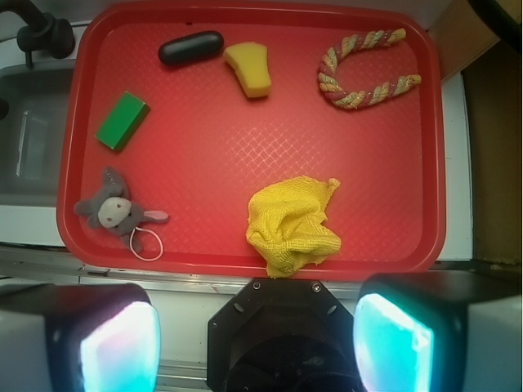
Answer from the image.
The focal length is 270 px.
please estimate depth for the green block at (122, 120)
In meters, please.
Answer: 0.29m
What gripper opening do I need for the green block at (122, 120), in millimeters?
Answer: 33mm
